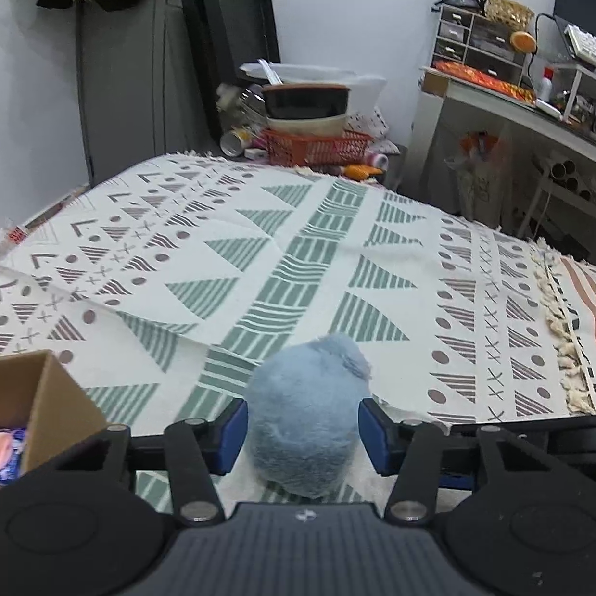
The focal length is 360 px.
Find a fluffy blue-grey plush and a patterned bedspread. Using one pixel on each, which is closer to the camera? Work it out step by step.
Fluffy blue-grey plush: pixel (304, 396), depth ≈ 19.0 cm
Patterned bedspread: pixel (186, 268), depth ≈ 38.2 cm
Comparison: 19.0 < 38.2
Answer: fluffy blue-grey plush
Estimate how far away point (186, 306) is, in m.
0.342
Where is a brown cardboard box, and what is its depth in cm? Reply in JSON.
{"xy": [29, 391], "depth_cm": 18.1}
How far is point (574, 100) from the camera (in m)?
0.473
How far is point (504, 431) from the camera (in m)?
0.088
